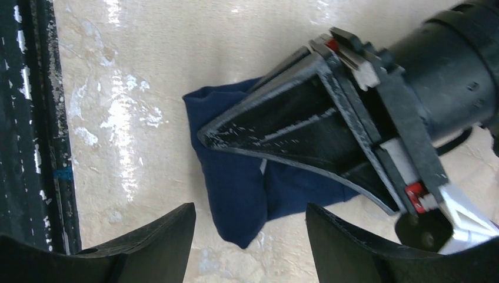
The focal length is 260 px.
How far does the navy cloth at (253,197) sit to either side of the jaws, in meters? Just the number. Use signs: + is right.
+0.002

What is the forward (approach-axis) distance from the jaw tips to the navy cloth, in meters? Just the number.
0.013

